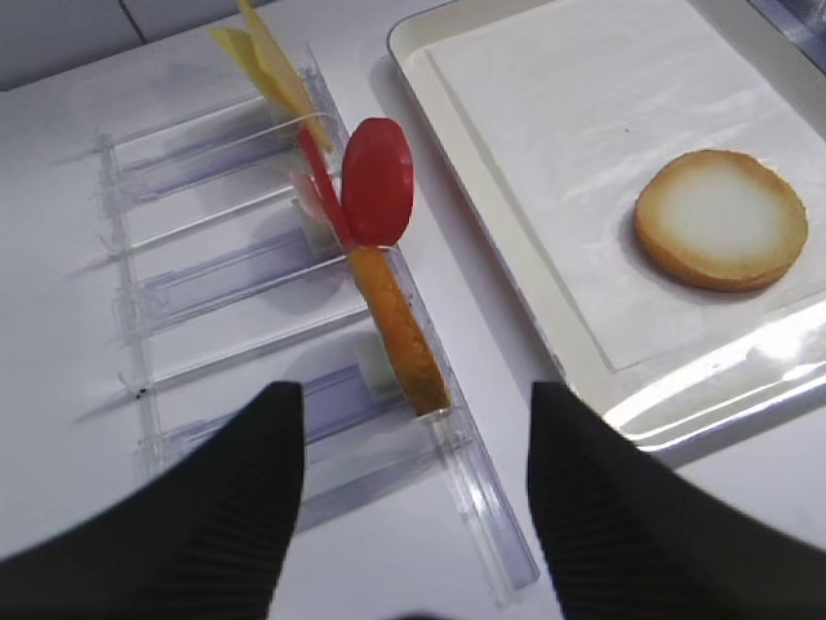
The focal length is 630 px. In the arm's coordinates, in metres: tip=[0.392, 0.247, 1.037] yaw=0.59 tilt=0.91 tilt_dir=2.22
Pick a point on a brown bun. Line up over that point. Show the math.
Brown bun: at (720, 222)
Where the gripper would land: (448, 570)
Gap right in the image ≈ 0.169 m
Gap up in the image ≈ 0.185 m
Image right, in the arm's axes = (cos(yaw), sin(yaw)) = (cos(0.59), sin(0.59)) = (0.831, 0.556)
Image up, in the arm's axes = (-sin(yaw), cos(yaw)) = (-0.556, 0.831)
Move = gap right × image right + gap up × image up = 0.169 × (0.831, 0.556) + 0.185 × (-0.556, 0.831) = (0.038, 0.248) m
New position = tip + move = (0.392, 0.247) + (0.038, 0.248) = (0.430, 0.495) m
Length of the move = √(0.038² + 0.248²) = 0.251 m
Lined up to begin with (within 0.02 m)? 0.251 ≥ 0.02, so no
